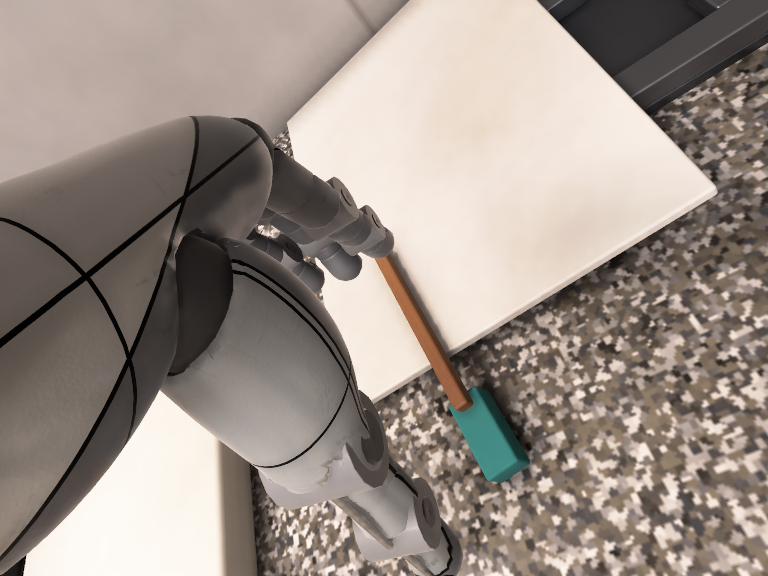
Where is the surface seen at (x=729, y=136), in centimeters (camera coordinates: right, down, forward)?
(20.4, -8.9, 30.4)

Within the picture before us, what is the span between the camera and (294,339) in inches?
3.55

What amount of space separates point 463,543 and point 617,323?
152 millimetres

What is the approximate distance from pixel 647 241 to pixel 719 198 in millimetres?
43

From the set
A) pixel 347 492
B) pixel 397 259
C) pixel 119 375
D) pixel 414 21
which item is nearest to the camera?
pixel 119 375

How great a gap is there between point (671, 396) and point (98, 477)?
27.1cm

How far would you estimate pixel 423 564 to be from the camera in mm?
142

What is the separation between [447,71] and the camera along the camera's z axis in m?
0.427

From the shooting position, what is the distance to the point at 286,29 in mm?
502

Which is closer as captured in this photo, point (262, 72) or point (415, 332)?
point (415, 332)

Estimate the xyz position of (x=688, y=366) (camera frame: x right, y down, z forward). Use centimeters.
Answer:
(15.7, 4.0, 26.5)

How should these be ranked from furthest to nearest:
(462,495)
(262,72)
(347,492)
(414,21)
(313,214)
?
(262,72), (414,21), (462,495), (313,214), (347,492)

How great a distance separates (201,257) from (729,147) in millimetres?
327

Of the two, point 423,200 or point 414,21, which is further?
point 414,21

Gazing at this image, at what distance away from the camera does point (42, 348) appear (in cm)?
5.6

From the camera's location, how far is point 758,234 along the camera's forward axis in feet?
0.896

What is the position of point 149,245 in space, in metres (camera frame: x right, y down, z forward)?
(-0.034, -0.006, 0.075)

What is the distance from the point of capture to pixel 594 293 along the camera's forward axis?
0.308 m

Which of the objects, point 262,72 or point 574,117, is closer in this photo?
point 574,117

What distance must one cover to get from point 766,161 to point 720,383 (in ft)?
0.429

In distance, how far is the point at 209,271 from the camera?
0.084 meters

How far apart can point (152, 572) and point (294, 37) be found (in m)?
0.477

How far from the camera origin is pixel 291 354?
0.090m
